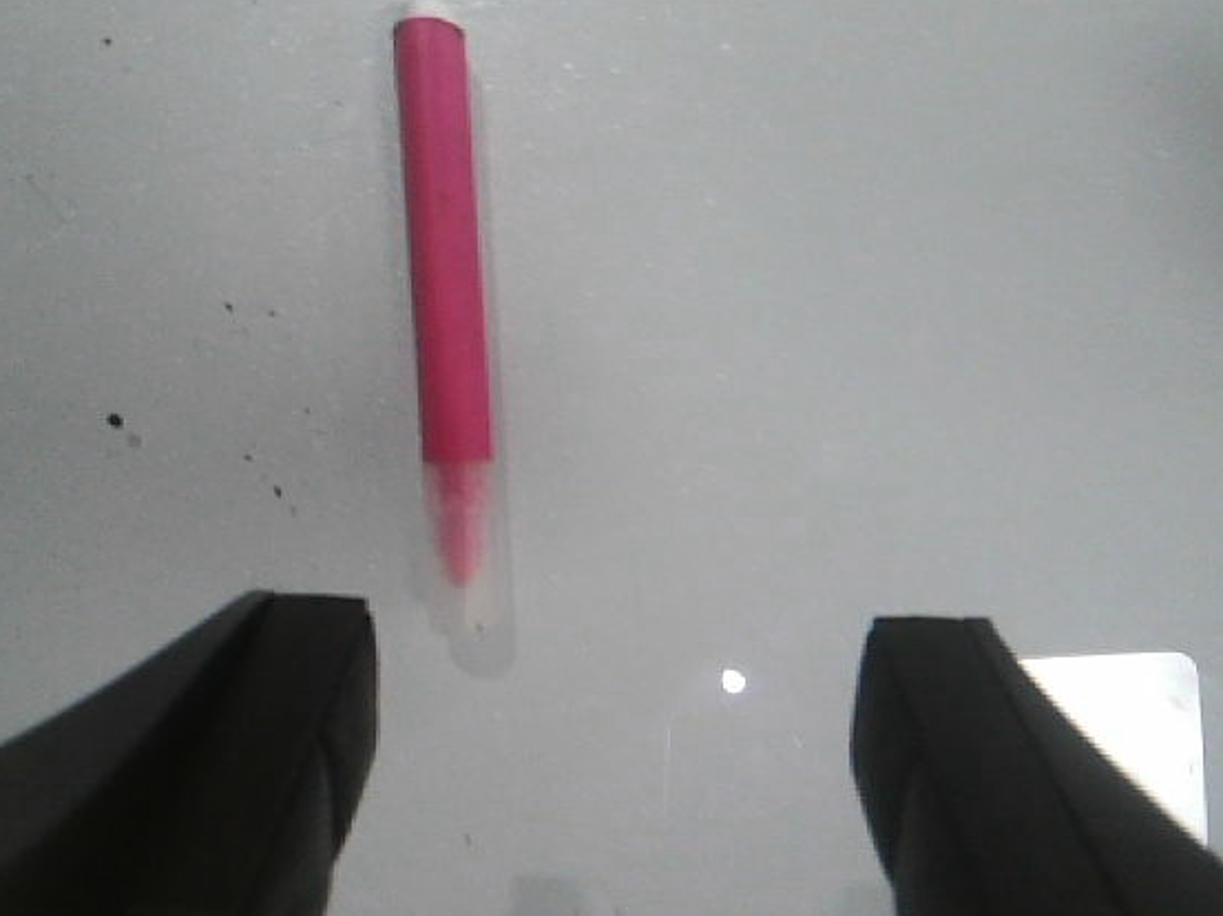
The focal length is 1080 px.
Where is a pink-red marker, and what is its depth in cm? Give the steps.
Location: (434, 78)
Edges: (414, 298), (482, 293)
Size in pixels = √((482 - 414)² + (298 - 293)²) = 68 px
Physical size ≈ 1.5 cm
Depth = focal length × physical size / size in pixels = 1080 × 1.5 / 68 = 23.8 cm
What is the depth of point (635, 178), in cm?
25.1
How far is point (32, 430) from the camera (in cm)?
24.7
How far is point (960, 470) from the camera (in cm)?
24.7
